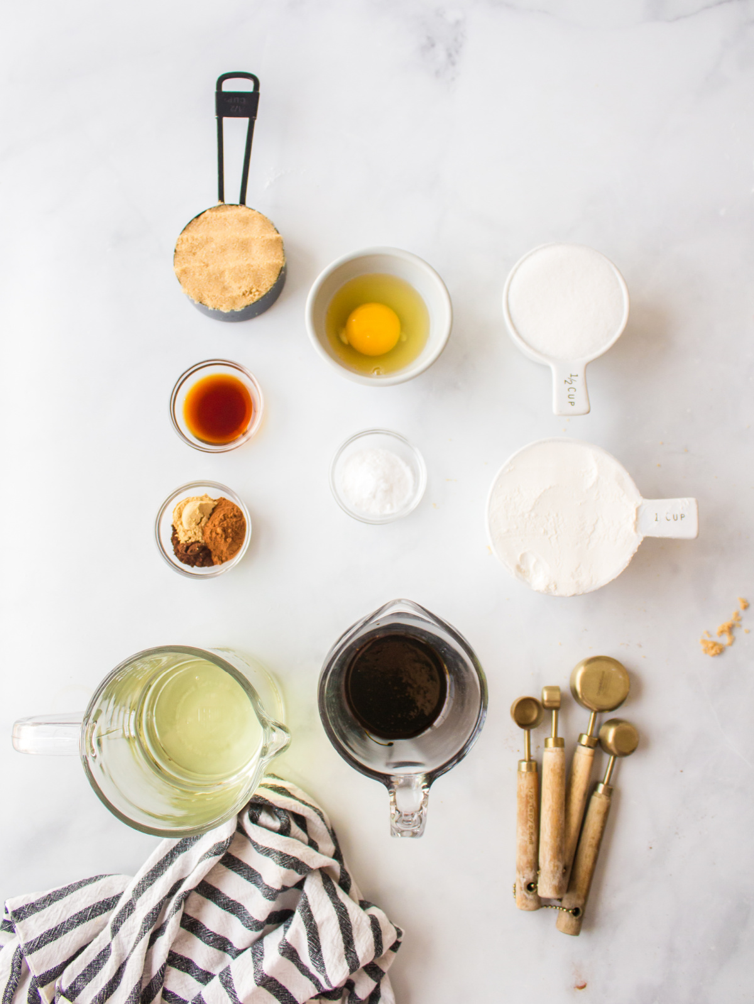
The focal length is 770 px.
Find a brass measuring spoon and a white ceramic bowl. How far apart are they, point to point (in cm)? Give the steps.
Brass measuring spoon: pixel (595, 698), depth: about 52.6 cm
White ceramic bowl: pixel (387, 267), depth: about 52.7 cm
Difference in the image plane: about 32.9 cm
Depth difference = 52.7 - 52.6 = 0.1 cm
Distance = sqrt(difference in the image plane^2 + depth difference^2) = sqrt(32.9^2 + 0.1^2) = 32.9 cm
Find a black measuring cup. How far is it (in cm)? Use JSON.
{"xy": [250, 112], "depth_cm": 53.4}
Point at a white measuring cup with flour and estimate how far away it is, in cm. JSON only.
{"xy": [575, 517], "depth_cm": 50.6}
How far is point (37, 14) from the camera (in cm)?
56.3
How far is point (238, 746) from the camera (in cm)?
49.4
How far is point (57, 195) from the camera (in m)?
0.564
